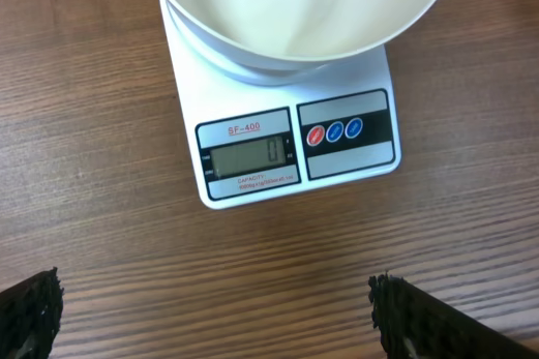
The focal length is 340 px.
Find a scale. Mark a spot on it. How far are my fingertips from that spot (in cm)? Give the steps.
Where the fingertips would meet: at (221, 292), depth ≈ 9.5 cm
Scale: at (299, 136), depth ≈ 23.9 cm
Ahead = object depth - fingertip depth = 23.9 - 9.5 = 14.4 cm
Right of the fingertips ≈ 5.4 cm
Down from the fingertips ≈ -6.1 cm
Total distance = sqrt(ahead^2 + right^2 + down^2) = sqrt(14.4^2 + 5.4^2 + (-6.1)^2) = 16.5 cm
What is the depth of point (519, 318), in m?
0.269
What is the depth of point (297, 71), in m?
0.223
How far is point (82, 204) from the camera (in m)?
0.249
